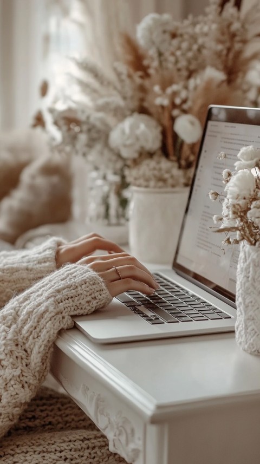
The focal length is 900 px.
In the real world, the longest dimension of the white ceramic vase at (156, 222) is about 0.5ft.
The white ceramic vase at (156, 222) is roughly 0.4ft across.
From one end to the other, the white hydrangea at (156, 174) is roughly 0.4ft.
